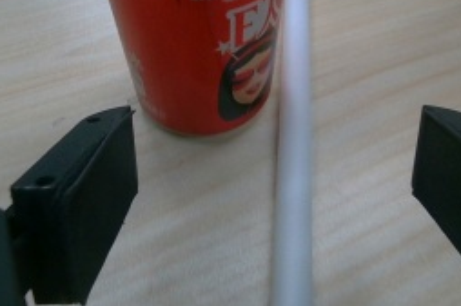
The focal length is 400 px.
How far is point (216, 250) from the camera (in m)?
0.131
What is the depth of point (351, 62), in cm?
18.3
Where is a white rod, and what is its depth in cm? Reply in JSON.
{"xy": [293, 277], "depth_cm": 11.8}
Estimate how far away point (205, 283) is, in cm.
12.5
